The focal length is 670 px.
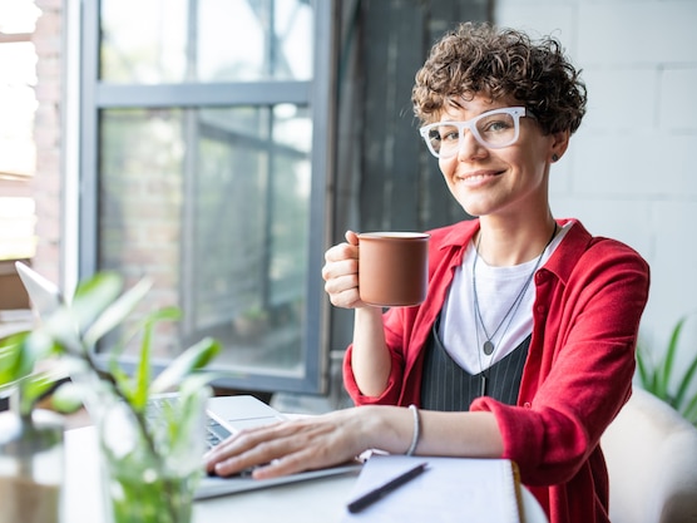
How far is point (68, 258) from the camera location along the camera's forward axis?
2609 millimetres

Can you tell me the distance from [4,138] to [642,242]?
7.30 ft

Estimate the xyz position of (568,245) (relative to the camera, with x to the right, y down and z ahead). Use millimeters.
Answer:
(450, -33, 1375)

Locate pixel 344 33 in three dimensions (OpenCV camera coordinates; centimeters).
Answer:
(-2, -87, 255)

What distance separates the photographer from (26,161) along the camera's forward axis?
2456 millimetres

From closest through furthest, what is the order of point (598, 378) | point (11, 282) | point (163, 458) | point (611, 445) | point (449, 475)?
1. point (163, 458)
2. point (449, 475)
3. point (598, 378)
4. point (611, 445)
5. point (11, 282)

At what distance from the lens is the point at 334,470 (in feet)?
2.98

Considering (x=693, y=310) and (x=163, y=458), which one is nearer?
(x=163, y=458)

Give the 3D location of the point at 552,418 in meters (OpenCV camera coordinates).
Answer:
(0.30, 0.23, 0.98)

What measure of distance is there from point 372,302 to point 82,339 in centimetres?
64

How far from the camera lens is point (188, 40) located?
247cm

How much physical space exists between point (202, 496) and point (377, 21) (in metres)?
2.20

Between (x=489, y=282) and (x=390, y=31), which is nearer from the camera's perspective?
(x=489, y=282)

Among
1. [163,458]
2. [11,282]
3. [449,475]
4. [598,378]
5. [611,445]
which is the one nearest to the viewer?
[163,458]

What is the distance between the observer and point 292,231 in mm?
2465

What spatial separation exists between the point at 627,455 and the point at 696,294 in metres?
1.29

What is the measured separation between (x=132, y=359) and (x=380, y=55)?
150 cm

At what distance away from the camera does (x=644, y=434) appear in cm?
122

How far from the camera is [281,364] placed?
2.47 metres

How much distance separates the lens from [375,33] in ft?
8.64

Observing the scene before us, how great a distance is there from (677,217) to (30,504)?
2.27 meters

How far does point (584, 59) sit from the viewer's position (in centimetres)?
238
